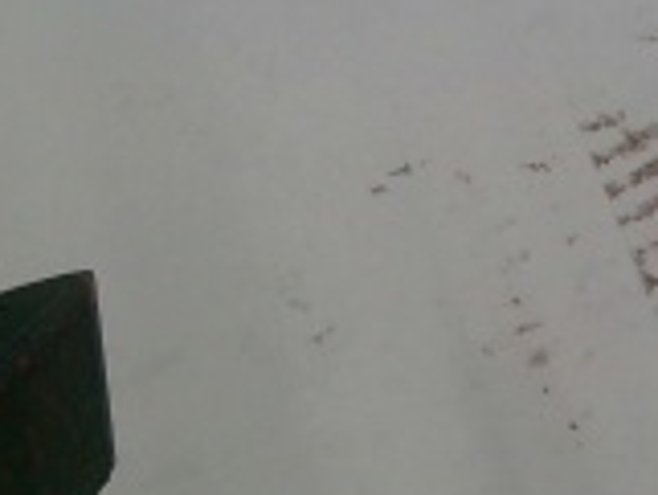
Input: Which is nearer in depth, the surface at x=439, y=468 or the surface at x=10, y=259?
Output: The surface at x=439, y=468.
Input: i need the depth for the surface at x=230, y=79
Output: 31.8 cm.
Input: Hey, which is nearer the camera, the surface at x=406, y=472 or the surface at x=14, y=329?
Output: The surface at x=14, y=329.
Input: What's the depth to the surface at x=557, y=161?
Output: 28.7 cm.
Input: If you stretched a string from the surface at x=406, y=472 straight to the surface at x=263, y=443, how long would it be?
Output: 4.5 cm.
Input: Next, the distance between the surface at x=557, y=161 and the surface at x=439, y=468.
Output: 10.6 cm.
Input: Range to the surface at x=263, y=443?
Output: 27.9 cm.
